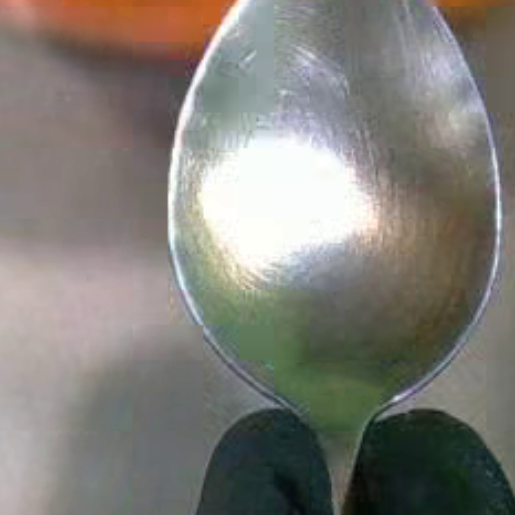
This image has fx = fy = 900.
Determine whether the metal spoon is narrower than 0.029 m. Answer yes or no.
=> No
